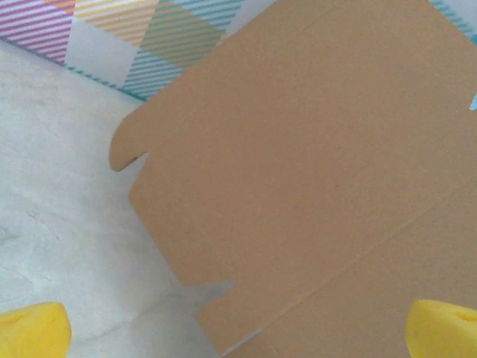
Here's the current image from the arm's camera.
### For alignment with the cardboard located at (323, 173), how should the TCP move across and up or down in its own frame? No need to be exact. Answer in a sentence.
You'd move 82 millimetres to the right and 49 millimetres down.

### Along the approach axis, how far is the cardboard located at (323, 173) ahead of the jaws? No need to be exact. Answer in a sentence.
The cardboard located at (323, 173) is 219 millimetres ahead.

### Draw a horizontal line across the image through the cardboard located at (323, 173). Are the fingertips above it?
No.

